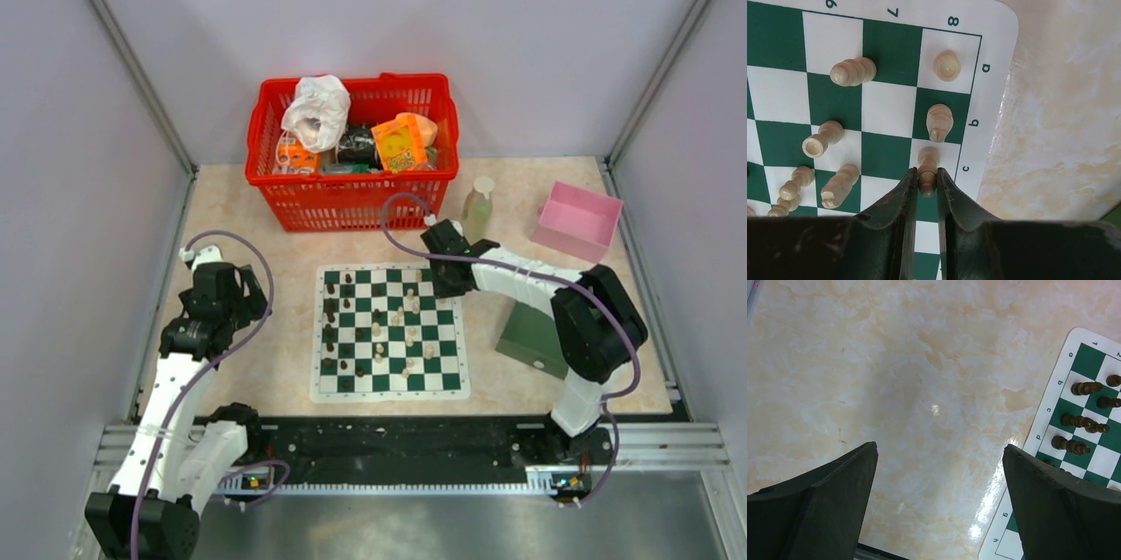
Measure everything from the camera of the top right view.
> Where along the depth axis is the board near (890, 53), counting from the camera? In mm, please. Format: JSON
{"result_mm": 145}
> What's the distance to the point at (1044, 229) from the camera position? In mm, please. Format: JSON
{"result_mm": 33}
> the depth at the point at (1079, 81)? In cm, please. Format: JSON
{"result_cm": 15.1}
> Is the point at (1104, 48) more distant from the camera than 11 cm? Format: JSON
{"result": true}
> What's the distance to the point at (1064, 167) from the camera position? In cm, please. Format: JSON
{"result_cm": 17.5}
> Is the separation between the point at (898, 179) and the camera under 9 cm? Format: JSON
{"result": false}
